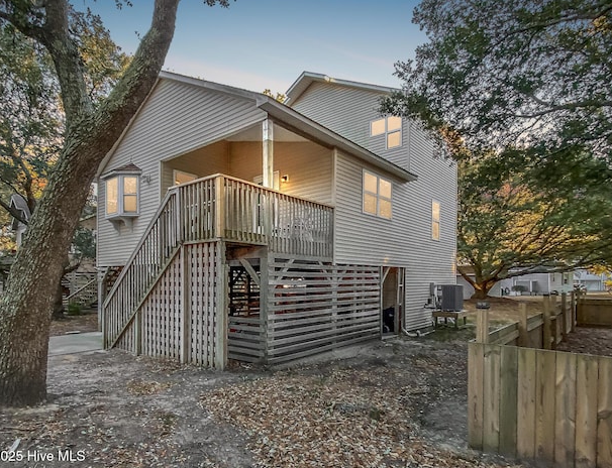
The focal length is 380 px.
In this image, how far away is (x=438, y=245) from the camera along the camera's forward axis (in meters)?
15.6

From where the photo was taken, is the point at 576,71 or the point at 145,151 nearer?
the point at 576,71

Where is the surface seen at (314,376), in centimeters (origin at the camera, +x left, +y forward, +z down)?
(-16, 703, 266)

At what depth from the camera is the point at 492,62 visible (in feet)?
23.3

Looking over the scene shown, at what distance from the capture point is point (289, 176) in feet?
36.4

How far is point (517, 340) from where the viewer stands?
5.98 metres

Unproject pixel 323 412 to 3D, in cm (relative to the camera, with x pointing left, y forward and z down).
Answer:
(-24, 513, 242)

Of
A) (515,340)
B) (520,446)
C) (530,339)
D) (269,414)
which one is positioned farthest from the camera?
(530,339)

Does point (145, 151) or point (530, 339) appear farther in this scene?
point (145, 151)

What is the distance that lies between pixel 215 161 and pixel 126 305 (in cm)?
559

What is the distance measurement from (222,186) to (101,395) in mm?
3891

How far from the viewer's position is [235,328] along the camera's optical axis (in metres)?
8.20

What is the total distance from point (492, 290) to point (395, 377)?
98.1ft

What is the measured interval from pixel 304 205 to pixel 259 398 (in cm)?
471

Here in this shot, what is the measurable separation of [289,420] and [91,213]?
20.4 meters

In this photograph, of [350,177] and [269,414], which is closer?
[269,414]

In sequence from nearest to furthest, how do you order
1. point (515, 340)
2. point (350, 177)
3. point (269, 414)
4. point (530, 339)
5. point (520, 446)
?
point (520, 446) < point (269, 414) < point (515, 340) < point (530, 339) < point (350, 177)

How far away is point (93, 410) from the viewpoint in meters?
4.76

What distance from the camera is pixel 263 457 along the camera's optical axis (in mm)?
3843

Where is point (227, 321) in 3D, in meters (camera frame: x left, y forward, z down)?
(1.54, 7.40, 1.72)

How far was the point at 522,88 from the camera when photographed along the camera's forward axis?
6.78 m

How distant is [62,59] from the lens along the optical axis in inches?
206

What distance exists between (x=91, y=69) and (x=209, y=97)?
901cm
